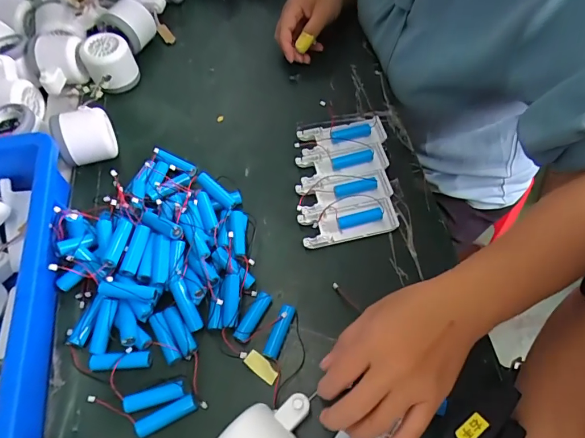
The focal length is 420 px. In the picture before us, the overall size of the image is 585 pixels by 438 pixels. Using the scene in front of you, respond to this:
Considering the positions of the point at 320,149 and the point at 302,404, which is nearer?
the point at 302,404

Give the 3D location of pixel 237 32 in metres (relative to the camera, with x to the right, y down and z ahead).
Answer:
(-0.081, -0.277, 0.628)

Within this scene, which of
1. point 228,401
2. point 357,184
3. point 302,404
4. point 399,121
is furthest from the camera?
point 399,121

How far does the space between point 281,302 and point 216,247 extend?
0.282ft

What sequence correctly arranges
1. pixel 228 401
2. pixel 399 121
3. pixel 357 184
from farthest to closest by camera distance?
pixel 399 121 → pixel 357 184 → pixel 228 401

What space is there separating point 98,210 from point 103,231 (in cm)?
5.4

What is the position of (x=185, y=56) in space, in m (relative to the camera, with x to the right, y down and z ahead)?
(-0.150, -0.231, 0.610)

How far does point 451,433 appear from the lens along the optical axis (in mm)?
295

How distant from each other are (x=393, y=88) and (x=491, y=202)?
0.267 m

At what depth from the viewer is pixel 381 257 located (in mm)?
440

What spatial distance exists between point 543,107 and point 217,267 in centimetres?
34.7

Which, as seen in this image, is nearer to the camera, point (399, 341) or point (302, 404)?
point (399, 341)

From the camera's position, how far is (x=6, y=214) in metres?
0.426

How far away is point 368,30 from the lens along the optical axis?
0.588 meters

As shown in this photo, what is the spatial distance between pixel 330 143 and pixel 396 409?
311 mm

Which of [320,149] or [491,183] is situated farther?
[491,183]

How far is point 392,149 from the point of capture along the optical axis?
506 millimetres

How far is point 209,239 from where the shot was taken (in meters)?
0.432

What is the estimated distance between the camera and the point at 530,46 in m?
0.371

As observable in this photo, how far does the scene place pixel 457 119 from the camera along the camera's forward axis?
1.698ft

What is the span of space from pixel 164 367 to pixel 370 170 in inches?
11.78

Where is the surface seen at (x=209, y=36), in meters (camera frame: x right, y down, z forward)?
(-0.119, -0.265, 0.619)

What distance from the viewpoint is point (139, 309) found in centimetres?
40.2
